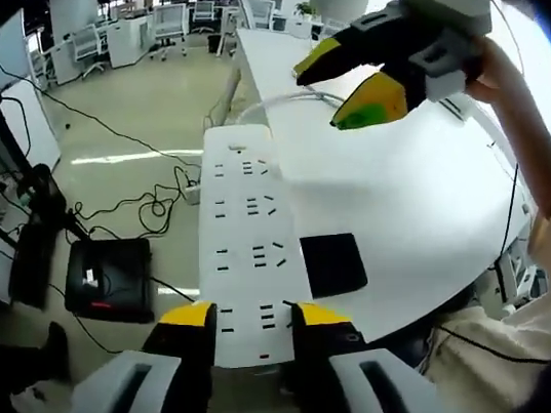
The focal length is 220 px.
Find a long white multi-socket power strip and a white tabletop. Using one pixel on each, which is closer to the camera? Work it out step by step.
Long white multi-socket power strip: at (246, 231), depth ≈ 15.5 cm
White tabletop: at (402, 202), depth ≈ 21.2 cm
Depths: 15.5 < 21.2
Closer: long white multi-socket power strip
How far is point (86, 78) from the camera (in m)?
2.130
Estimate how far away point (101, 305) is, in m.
0.659
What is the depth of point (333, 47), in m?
0.117
